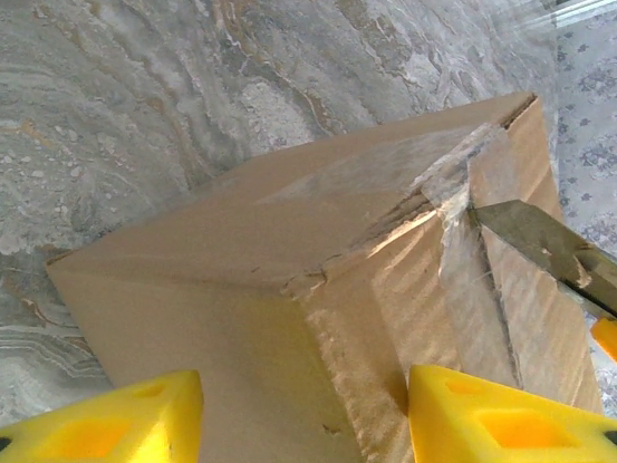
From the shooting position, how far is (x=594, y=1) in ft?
2.165

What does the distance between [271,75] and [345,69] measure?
7.3 centimetres

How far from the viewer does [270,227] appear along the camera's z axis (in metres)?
0.112

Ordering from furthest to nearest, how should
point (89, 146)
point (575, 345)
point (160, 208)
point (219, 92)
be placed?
point (219, 92)
point (160, 208)
point (89, 146)
point (575, 345)

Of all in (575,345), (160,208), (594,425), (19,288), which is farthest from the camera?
(160,208)

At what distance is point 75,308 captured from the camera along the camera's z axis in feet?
0.583

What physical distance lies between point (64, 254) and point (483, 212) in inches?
6.79

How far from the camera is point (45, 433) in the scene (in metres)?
0.064

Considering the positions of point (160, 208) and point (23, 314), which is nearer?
point (23, 314)

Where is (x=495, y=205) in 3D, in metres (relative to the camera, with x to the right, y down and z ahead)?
(0.049, -0.007, 0.115)

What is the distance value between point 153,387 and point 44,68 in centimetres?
17.6

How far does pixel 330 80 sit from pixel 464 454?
0.291 metres

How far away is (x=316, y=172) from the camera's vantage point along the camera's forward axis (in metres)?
0.152

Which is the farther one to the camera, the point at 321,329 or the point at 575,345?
the point at 575,345

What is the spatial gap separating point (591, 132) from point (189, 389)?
0.768 m

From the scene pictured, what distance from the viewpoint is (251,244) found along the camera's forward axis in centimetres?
10.3

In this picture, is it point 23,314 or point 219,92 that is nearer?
point 23,314

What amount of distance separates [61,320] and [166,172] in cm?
8.8

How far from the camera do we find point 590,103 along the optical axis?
2.214 feet

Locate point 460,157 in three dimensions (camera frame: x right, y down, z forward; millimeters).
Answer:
(39, -19, 113)

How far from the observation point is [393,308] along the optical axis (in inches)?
3.50

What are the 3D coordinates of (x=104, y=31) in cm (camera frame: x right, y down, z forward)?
(-10.0, -9.8, 20.9)

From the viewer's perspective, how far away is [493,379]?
11.8 cm
